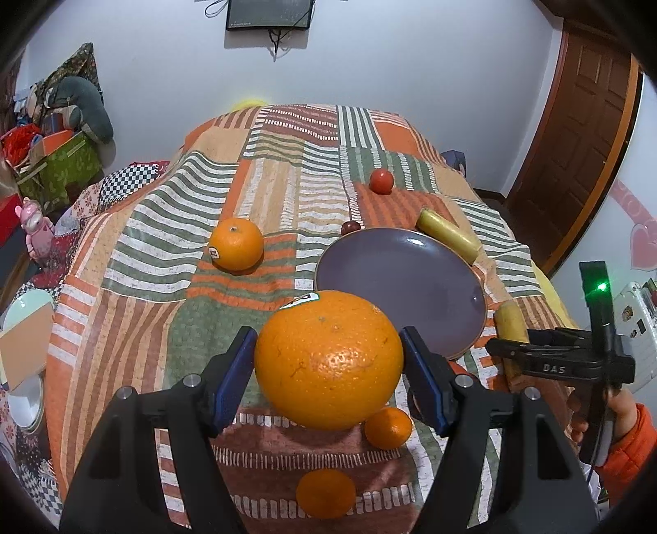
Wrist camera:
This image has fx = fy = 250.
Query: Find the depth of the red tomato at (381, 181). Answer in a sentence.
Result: I'd say 43.4 centimeters.
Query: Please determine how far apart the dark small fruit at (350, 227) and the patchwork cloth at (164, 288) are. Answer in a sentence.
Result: My estimate is 24.0 centimeters.
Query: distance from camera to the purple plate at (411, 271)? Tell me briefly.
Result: About 29.4 centimeters from the camera.
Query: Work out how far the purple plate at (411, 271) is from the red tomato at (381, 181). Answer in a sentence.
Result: The distance is about 21.2 centimeters.
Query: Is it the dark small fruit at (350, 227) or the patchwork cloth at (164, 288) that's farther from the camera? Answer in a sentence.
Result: That would be the dark small fruit.
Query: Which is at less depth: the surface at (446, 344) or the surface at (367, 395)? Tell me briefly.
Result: the surface at (367, 395)
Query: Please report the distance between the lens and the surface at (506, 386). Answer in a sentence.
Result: I'd estimate 19.0 centimeters.
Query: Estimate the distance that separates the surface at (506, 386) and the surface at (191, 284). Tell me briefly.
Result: roughly 34.5 centimeters
